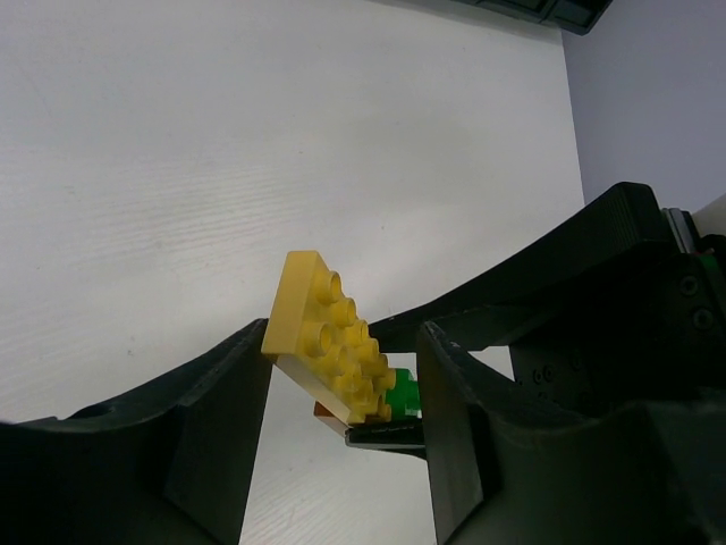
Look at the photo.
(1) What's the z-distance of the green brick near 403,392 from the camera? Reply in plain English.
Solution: The depth of the green brick near 403,392 is 0.191 m.
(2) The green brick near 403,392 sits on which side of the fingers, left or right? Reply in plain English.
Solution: Relative to my fingers, the green brick near 403,392 is on my right.
